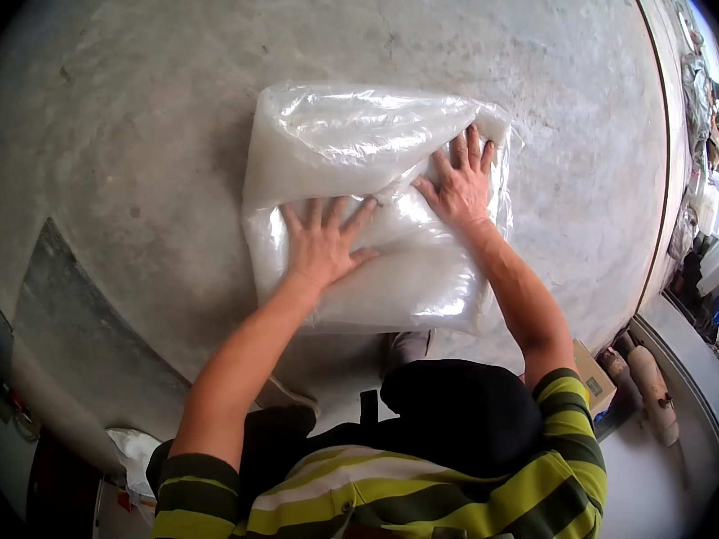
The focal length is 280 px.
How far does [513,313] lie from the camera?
366mm

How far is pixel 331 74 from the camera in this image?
0.320 metres

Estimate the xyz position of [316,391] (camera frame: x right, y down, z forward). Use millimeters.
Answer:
(-117, 335, 695)

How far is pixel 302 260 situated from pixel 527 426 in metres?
0.385

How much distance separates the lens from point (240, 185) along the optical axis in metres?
0.385

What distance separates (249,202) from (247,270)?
0.474 ft

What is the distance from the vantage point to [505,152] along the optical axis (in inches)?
16.22

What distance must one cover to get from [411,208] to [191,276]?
0.411 meters

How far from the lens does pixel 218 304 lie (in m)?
0.487

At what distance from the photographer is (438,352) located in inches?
25.89

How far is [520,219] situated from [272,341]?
20.60 inches

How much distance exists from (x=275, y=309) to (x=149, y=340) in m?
0.429

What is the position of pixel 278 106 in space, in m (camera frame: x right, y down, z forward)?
(-0.094, -0.189, 0.270)

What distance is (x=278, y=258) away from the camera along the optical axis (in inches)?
17.13

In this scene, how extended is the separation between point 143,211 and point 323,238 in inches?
13.34

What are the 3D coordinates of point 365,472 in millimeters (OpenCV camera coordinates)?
(6, 202, 218)

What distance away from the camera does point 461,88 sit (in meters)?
0.353

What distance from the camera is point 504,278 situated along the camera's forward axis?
0.373 meters
